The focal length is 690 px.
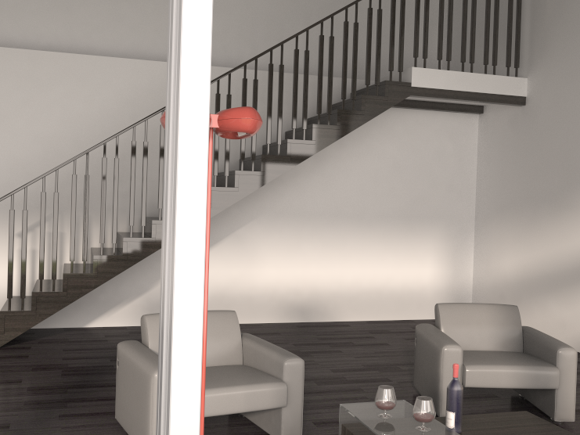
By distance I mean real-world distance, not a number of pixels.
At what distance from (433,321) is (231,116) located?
7.01 meters

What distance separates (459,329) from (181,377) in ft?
14.3

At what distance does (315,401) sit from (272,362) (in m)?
1.03

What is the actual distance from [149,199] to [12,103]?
1.76m

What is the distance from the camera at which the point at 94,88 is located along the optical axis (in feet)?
25.0

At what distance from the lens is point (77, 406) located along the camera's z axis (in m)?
4.82

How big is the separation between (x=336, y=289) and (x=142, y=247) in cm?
271

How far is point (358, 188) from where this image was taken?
8.60 m

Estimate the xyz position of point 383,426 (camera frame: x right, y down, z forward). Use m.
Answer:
(0.48, 1.06, 3.52)

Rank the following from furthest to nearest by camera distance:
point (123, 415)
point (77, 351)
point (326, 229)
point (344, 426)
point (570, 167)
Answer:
point (326, 229) → point (570, 167) → point (77, 351) → point (123, 415) → point (344, 426)

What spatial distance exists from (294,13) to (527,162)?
3651 mm

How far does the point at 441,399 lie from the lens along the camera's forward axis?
4.70m

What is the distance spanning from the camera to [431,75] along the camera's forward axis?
25.4 ft

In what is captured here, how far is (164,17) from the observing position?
8.81m

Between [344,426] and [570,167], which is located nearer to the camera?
[344,426]

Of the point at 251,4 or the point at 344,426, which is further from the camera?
the point at 251,4

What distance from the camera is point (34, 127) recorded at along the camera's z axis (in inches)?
294

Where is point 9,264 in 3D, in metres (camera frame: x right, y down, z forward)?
(-2.63, 0.44, 6.51)

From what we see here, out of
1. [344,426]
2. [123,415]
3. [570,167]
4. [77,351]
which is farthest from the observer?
[570,167]

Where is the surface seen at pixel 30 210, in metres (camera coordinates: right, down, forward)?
(-2.79, -0.07, 7.47)

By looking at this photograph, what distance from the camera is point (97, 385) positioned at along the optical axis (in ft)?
17.6

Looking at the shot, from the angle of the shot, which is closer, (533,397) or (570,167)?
(533,397)

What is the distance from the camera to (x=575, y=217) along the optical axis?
7.29m
